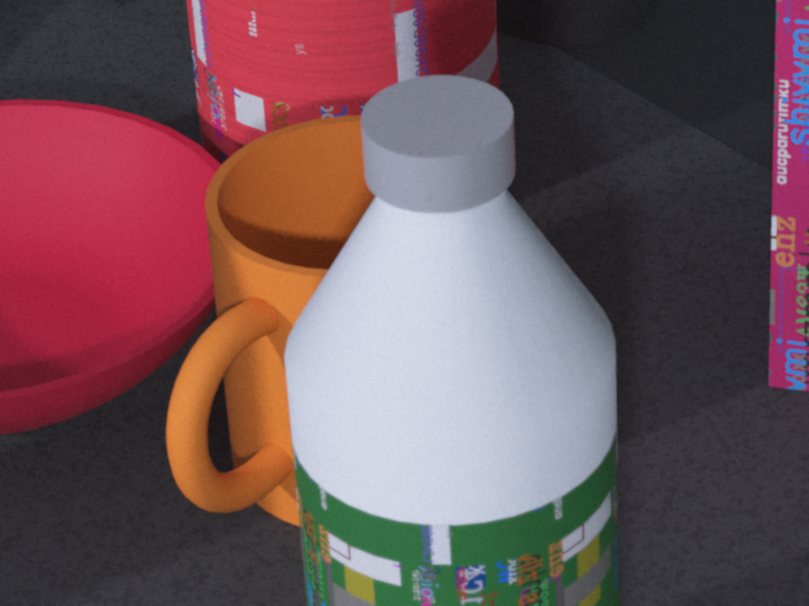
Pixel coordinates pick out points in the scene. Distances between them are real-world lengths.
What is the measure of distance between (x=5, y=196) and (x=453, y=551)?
0.313m

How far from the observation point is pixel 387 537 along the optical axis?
64.2cm

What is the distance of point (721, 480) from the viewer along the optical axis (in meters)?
0.819

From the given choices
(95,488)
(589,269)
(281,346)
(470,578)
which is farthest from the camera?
(589,269)

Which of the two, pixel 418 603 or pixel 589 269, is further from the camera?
pixel 589 269

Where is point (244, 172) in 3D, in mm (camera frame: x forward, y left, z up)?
(808, 41, 33)

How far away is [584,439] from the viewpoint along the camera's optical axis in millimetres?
639

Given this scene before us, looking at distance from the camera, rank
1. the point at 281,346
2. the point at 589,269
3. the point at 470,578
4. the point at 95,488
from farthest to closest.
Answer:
the point at 589,269
the point at 95,488
the point at 281,346
the point at 470,578

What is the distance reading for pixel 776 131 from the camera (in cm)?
80.1

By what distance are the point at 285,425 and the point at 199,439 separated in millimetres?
37

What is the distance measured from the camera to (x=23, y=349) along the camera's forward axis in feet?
2.867

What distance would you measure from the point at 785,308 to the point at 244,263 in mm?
153

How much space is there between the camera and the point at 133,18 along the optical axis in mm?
1024

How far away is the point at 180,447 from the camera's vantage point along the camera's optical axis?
2.502ft

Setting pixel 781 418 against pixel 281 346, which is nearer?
pixel 281 346

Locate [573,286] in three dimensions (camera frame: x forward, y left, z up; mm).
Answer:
(642, -34, 3)

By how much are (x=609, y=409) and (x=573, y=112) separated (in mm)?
328

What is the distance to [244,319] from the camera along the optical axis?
0.766 metres

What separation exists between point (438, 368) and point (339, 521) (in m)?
0.045

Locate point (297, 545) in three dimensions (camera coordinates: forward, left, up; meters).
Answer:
(0.807, 0.027, -0.062)

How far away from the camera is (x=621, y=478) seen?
32.35 inches

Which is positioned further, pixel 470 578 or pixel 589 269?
pixel 589 269

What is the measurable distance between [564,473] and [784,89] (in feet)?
0.618
